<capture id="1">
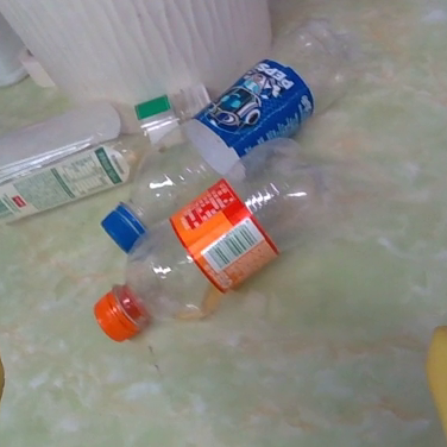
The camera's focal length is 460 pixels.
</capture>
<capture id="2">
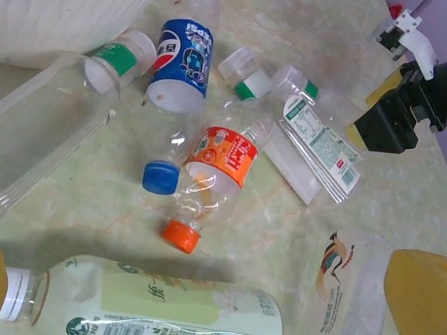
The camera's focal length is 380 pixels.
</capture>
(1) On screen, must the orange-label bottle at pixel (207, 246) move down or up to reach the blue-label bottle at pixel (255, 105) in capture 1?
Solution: Up
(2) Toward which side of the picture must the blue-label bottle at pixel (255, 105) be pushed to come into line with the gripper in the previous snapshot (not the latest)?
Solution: Left
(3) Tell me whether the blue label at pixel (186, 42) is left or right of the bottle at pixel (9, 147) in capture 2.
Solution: Right
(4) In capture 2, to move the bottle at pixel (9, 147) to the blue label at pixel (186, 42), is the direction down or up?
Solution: Up
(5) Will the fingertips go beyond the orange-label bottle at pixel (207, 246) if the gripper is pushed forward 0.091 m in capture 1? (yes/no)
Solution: No
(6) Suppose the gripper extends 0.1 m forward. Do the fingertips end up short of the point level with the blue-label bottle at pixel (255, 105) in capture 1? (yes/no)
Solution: Yes
